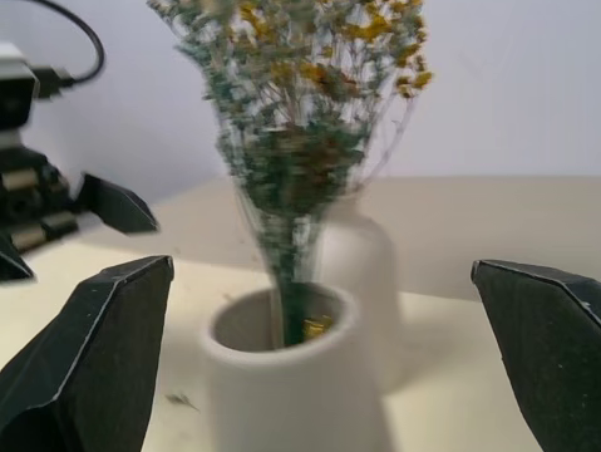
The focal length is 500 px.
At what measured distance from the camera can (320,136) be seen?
192mm

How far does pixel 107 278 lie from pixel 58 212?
246 mm

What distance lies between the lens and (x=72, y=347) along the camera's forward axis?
0.063 metres

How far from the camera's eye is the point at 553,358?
0.254ft

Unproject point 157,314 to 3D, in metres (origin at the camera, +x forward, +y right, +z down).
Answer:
(0.092, -0.027, 0.017)

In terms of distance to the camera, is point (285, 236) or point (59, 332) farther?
point (285, 236)

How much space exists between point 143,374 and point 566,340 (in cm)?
6.6

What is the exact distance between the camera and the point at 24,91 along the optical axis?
0.263 meters

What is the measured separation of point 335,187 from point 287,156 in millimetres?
24

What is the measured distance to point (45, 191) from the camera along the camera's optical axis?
0.286 m

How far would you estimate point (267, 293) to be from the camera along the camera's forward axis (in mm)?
204

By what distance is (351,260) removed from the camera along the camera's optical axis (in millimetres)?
305

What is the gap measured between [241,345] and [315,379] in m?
0.048

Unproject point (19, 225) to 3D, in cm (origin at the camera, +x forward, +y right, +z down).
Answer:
(27.4, -15.9, 0.0)

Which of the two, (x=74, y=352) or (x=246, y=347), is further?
(x=246, y=347)

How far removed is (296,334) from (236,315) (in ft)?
0.083

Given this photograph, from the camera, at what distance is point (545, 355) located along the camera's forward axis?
0.080 meters

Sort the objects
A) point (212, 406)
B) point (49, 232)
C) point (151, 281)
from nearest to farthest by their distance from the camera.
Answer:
point (151, 281), point (212, 406), point (49, 232)

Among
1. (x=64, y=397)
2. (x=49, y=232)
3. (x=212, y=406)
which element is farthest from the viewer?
(x=49, y=232)

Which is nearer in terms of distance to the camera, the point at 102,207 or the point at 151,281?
the point at 151,281

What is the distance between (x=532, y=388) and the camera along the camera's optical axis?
8.4 cm

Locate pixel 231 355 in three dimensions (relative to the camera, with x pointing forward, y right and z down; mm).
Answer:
(165, -23, 43)
